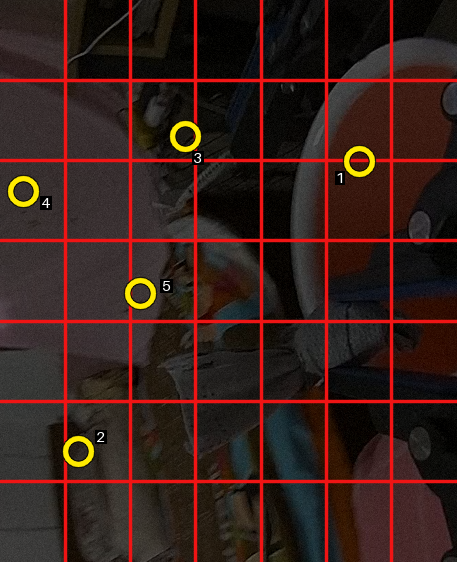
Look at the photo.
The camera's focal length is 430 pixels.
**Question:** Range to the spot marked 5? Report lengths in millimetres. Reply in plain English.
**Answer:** I'd say 1551 millimeters.

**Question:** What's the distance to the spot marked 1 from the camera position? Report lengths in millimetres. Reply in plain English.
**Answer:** Somewhere near 394 millimeters.

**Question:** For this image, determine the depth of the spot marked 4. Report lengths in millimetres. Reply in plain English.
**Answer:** It's roughly 1138 millimeters from the lens.

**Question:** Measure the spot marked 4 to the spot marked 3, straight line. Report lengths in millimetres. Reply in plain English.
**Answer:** My estimate is 651 millimeters.

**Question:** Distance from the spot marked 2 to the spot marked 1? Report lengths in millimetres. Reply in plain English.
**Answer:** approx 2014 millimeters

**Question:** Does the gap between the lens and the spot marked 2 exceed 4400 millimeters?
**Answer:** no

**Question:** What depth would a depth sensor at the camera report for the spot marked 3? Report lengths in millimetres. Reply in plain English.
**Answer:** The depth is 751 millimeters.

